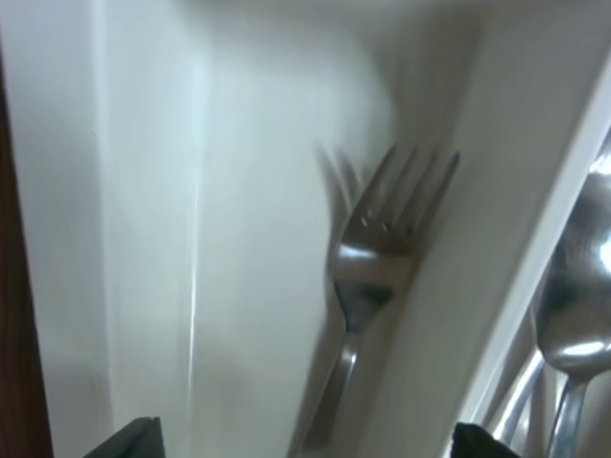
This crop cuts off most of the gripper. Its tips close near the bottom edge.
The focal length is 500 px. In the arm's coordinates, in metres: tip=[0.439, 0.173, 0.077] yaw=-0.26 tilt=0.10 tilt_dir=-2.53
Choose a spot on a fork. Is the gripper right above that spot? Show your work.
Fork: pixel (372, 262)
Spot straight below the gripper: (319, 246)
Offset right in the image: about 0.017 m
Offset up in the image: about -0.003 m
Image right, in the arm's axes = (cos(yaw), sin(yaw)) = (cos(-0.26), sin(-0.26)) = (0.966, -0.257)
Image up, in the arm's axes = (-sin(yaw), cos(yaw)) = (0.257, 0.966)
Move = offset right * image right + offset up * image up = 0.017 * (0.966, -0.257) + (-0.003) * (0.257, 0.966) = (0.016, -0.007) m
New position = tip + move = (0.439, 0.173) + (0.016, -0.007) = (0.455, 0.166) m
Length of the move = sqrt(0.016^2 + (-0.007)^2) = 0.017 m
Lined up (within 0.02 m)? 0.017 < 0.02, so yes
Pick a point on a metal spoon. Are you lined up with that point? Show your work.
Metal spoon: pixel (599, 317)
Spot straight below the gripper: (319, 246)
Offset right in the image: about 0.088 m
Offset up in the image: about -0.013 m
Image right, in the arm's axes = (cos(yaw), sin(yaw)) = (cos(-0.26), sin(-0.26)) = (0.966, -0.257)
Image up, in the arm's axes = (-sin(yaw), cos(yaw)) = (0.257, 0.966)
Move = offset right * image right + offset up * image up = 0.088 * (0.966, -0.257) + (-0.013) * (0.257, 0.966) = (0.082, -0.035) m
New position = tip + move = (0.439, 0.173) + (0.082, -0.035) = (0.521, 0.138) m
Length of the move = sqrt(0.082^2 + (-0.035)^2) = 0.089 m
Lined up (within 0.02 m)? 0.089 >= 0.02, so no
